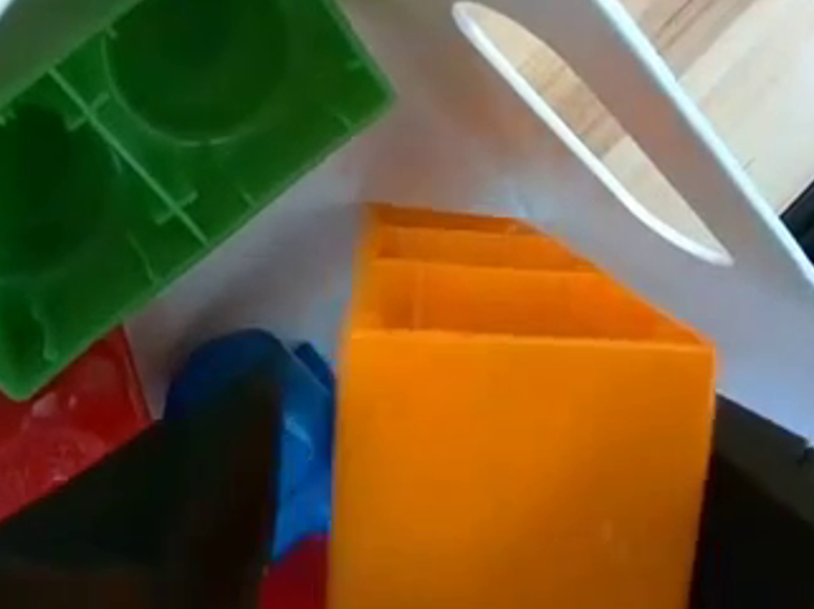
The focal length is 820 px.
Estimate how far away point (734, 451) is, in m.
0.074
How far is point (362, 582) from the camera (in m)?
0.072
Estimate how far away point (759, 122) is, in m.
0.202
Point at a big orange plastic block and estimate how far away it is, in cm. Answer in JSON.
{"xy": [529, 387], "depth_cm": 7.0}
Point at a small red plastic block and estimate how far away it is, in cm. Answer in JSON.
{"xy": [16, 443], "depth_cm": 11.0}
